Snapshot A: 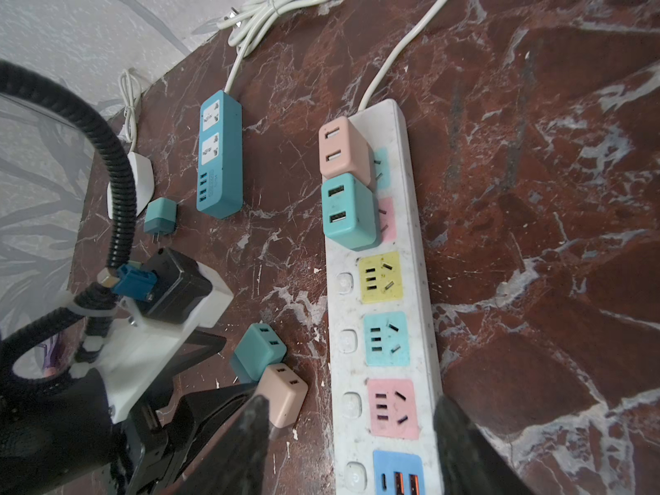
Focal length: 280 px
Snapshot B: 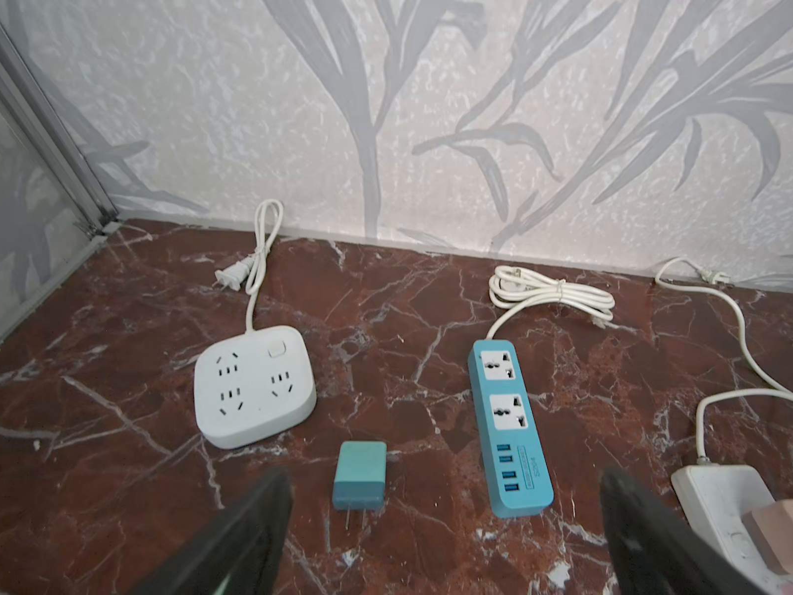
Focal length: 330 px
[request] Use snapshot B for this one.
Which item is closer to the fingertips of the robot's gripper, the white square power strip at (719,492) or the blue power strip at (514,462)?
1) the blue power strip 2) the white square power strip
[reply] 1
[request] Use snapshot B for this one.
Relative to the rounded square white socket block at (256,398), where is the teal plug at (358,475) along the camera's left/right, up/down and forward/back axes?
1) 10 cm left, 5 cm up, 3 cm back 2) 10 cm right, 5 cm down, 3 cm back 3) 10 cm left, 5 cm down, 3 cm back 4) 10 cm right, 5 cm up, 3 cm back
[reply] 2
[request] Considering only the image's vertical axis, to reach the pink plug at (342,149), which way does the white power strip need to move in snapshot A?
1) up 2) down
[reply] 1
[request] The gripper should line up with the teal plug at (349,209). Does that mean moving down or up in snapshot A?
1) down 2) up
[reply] 2
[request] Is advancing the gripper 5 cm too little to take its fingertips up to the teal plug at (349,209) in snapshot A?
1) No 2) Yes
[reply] 2
